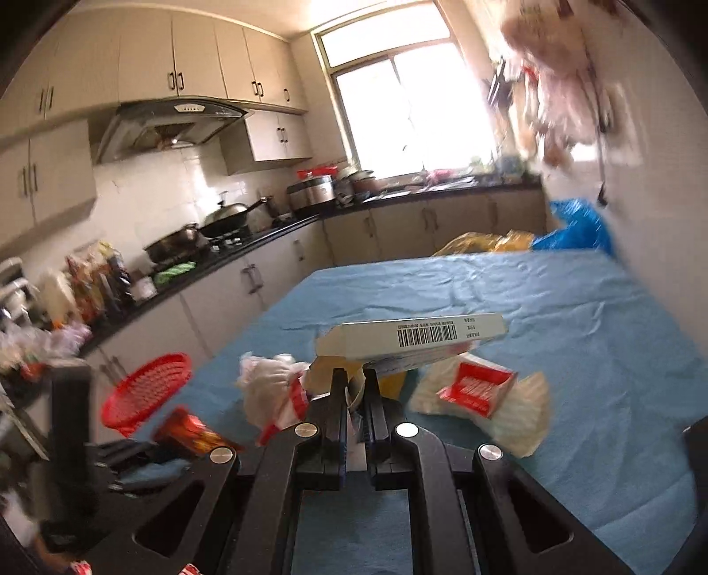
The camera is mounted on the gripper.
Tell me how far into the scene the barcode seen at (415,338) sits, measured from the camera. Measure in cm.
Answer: 10.0 cm.
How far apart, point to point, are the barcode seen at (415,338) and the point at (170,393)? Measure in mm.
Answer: Straight line: 362 mm.
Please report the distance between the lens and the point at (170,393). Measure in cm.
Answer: The point at (170,393) sits about 30.7 cm away.
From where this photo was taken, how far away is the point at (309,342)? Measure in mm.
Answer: I'd say 377 mm.
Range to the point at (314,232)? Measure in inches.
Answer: Around 67.9 in.
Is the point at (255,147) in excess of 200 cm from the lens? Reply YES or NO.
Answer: NO
